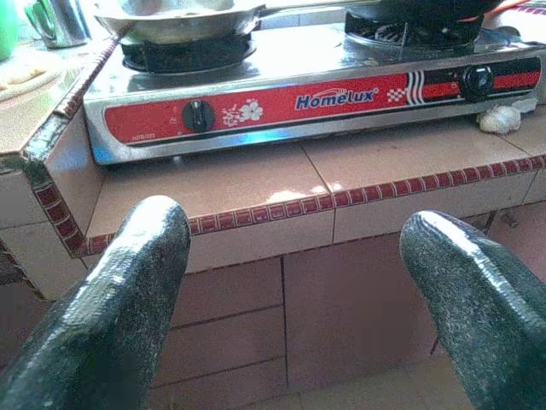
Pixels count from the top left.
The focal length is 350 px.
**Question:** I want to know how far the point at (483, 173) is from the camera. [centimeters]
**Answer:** 42.7 cm

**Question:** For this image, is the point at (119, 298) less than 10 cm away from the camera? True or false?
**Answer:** True

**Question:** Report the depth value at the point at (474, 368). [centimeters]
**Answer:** 7.3 cm

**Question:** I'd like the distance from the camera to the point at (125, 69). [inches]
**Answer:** 20.2 in

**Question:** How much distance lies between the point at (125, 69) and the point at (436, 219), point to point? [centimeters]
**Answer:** 53.9 cm

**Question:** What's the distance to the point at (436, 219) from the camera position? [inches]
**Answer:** 3.7 in

